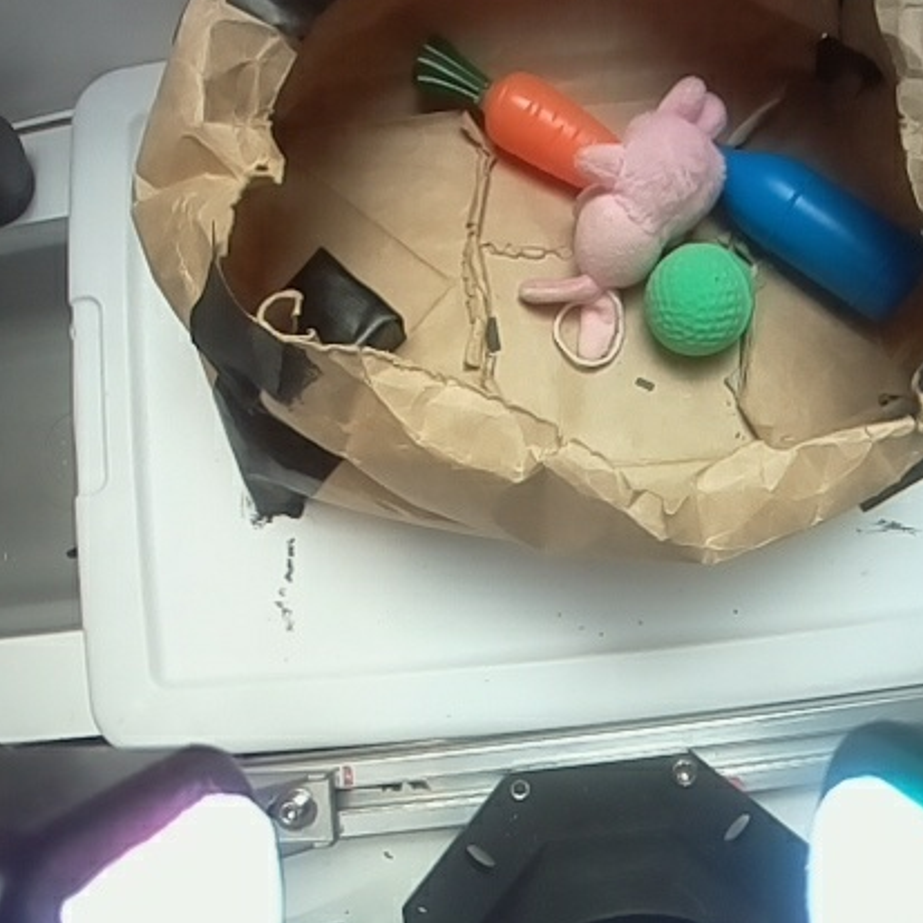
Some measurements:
To pan the camera from the orange carrot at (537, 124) toward the green ball, which way should it turn, left or right?
right
After a left-right flip of the image, is the green ball to the left or right of the orange carrot?
left
Would the pink plush toy appear on the right or left if this photo were shown mirrored?
left
